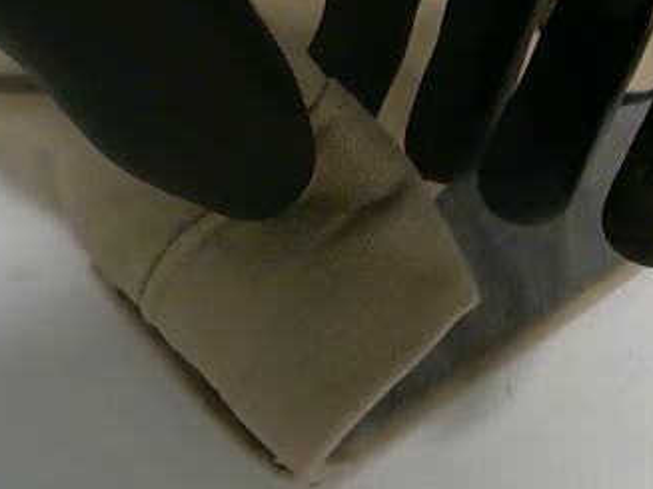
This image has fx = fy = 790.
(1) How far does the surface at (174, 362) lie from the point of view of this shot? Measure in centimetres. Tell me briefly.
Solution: 14cm.
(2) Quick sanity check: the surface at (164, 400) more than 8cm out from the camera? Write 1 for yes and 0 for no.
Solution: 1
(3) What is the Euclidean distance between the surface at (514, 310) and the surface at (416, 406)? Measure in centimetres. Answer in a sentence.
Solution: The distance is about 4cm.
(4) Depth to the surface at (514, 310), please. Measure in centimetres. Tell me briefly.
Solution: Somewhere near 18cm.
